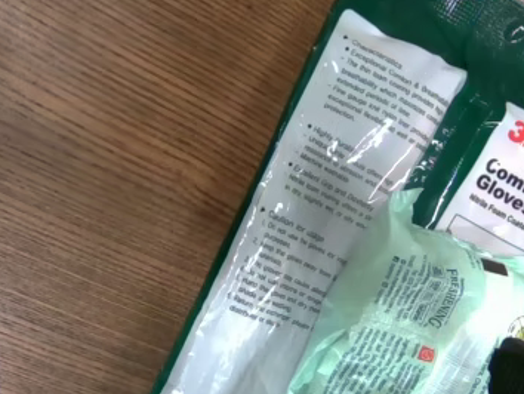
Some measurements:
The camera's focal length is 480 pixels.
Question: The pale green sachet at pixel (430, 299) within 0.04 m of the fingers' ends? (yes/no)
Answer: No

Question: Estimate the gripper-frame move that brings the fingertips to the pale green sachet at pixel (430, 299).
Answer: Right by 0.058 m, down by 0.022 m, forward by 0.049 m

